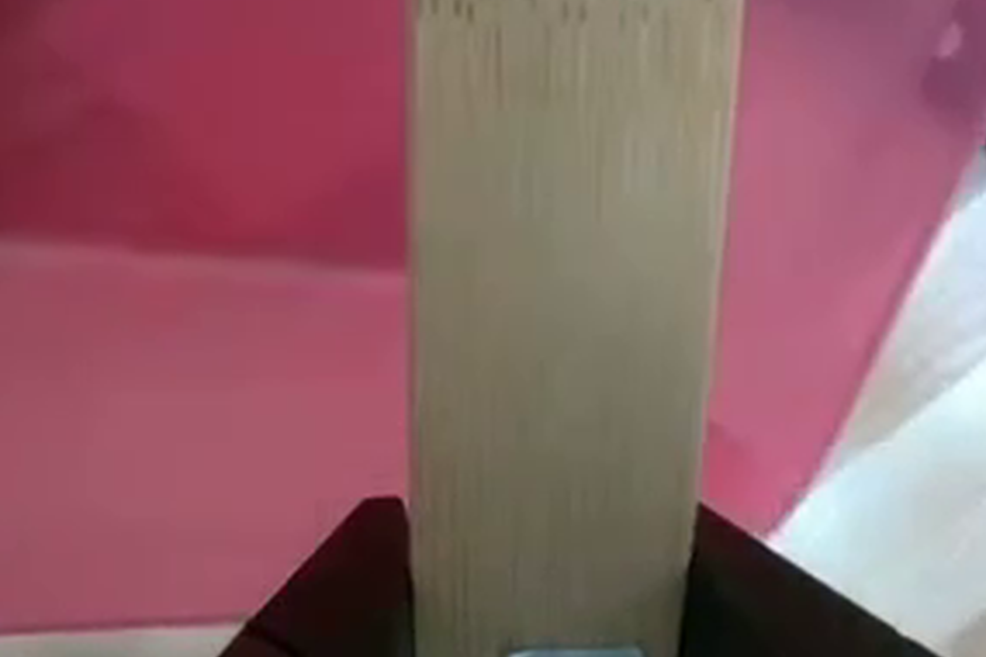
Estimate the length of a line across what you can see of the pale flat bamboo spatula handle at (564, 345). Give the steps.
Real size ≈ 2.2 cm
Edge pixels: (413, 345), (710, 345)
Size in pixels = 710 − 413 = 297 px
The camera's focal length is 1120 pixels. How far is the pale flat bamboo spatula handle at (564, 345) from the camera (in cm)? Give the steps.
Depth = focal length × real size ÷ size in pixels = 1120 × 2.2 ÷ 297 = 8.3 cm
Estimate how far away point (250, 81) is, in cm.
15.8
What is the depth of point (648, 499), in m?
0.085
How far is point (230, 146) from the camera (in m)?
0.162
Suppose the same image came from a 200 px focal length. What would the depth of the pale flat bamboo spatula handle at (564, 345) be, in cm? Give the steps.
Depth = focal length × real size ÷ size in pixels = 200 × 2.2 ÷ 297 = 1.5 cm
